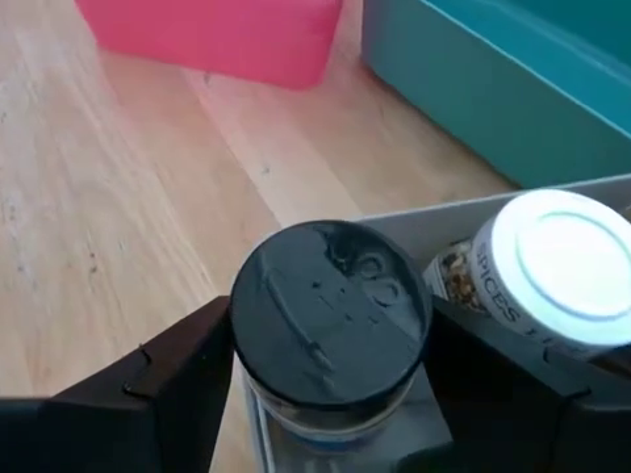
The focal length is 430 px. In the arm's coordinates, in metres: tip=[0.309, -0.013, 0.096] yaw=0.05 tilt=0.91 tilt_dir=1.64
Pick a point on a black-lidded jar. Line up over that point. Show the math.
Black-lidded jar: at (330, 327)
Going straight down, the gripper lands at: (325, 309)
Gap right in the image ~ -0.001 m
Gap up in the image ~ -0.012 m
Image right, in the arm's axes = (cos(yaw), sin(yaw)) = (cos(0.05), sin(0.05)) = (0.999, 0.050)
Image up, in the arm's axes = (-sin(yaw), cos(yaw)) = (-0.050, 0.999)
Move = gap right * image right + gap up * image up = -0.001 * (0.999, 0.050) + (-0.012) * (-0.050, 0.999) = (0.000, -0.012) m
Target = tip + move = (0.309, -0.013) + (0.000, -0.012) = (0.309, -0.025) m
Distance to move = sqrt(0.000**2 + (-0.012)**2) = 0.012 m
Already lined up (within 0.02 m)? 0.012 < 0.02, so yes
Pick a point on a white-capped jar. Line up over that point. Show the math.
White-capped jar: at (572, 268)
Going straight down, the gripper lands at: (325, 309)
Gap right in the image ~ 0.063 m
Gap up in the image ~ 0.008 m
Image right, in the arm's axes = (cos(yaw), sin(yaw)) = (cos(0.05), sin(0.05)) = (0.999, 0.050)
Image up, in the arm's axes = (-sin(yaw), cos(yaw)) = (-0.050, 0.999)
Move = gap right * image right + gap up * image up = 0.063 * (0.999, 0.050) + 0.008 * (-0.050, 0.999) = (0.063, 0.011) m
Target = tip + move = (0.309, -0.013) + (0.063, 0.011) = (0.372, -0.002) m
Distance to move = sqrt(0.063**2 + 0.011**2) = 0.064 m
Already lined up (within 0.02 m)? 0.064 >= 0.02, so no
